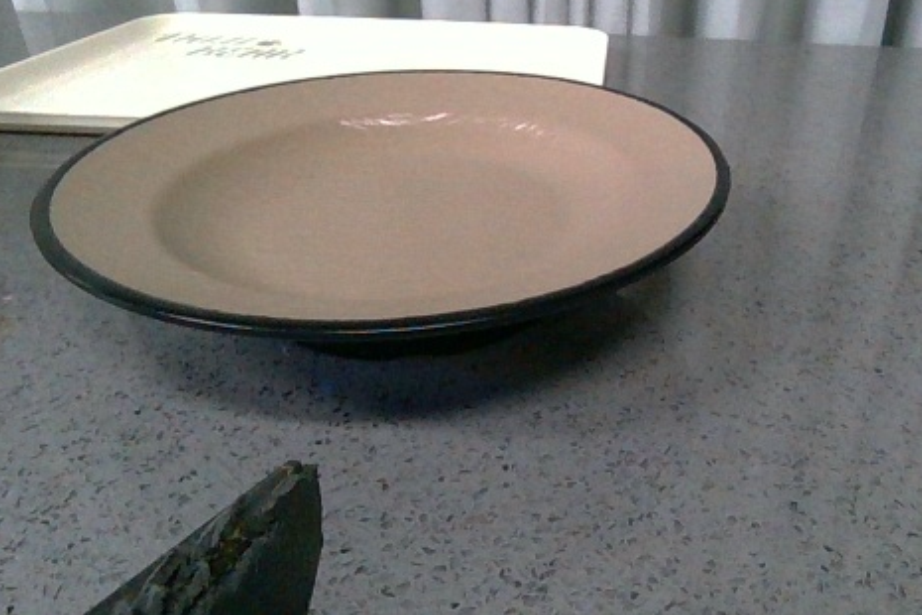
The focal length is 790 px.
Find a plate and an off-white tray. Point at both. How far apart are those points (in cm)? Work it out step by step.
Plate: pixel (397, 205), depth ≈ 30.7 cm
Off-white tray: pixel (147, 66), depth ≈ 57.1 cm
Offset across the image ≈ 27.4 cm
Depth offset = 57.1 − 30.7 = 26.4 cm
Straight-line distance = √(offset across the image² + depth offset²) = √(27.4² + 26.4²) = 38.0 cm
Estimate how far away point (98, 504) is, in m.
0.194
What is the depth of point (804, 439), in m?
0.221
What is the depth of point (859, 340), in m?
0.267
